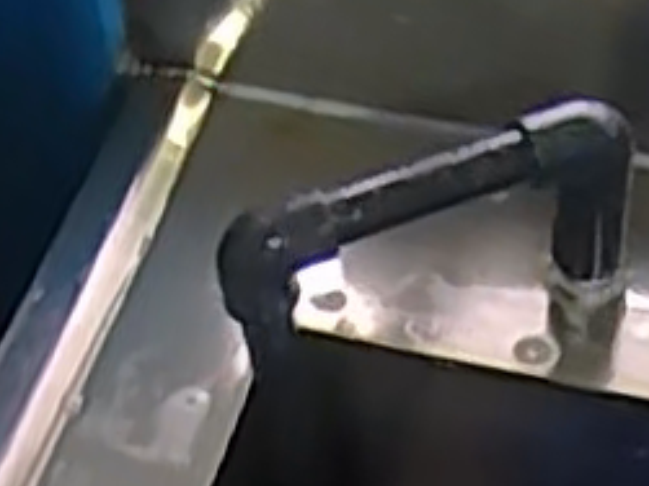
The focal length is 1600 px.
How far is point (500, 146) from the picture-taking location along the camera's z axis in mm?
548

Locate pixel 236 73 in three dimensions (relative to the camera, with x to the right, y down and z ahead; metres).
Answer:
(-0.038, -0.074, 0.695)

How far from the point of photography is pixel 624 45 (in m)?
0.68

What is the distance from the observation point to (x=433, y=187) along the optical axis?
55.0cm

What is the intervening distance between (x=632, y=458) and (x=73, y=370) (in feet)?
1.34

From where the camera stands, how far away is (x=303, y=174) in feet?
2.03

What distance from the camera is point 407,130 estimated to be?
62.7 cm

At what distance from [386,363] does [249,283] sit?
6.77 inches

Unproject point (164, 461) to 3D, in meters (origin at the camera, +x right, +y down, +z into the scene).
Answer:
(-0.060, 0.081, 0.595)

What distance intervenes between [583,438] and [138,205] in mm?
356

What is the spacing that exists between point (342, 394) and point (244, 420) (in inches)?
3.50

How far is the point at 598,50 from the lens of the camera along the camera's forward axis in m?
0.69

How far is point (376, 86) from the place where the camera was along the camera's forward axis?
70.4cm

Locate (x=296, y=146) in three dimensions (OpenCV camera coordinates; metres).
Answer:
(-0.011, -0.038, 0.617)

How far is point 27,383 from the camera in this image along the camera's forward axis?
61.4 cm

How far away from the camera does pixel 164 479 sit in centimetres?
58.9
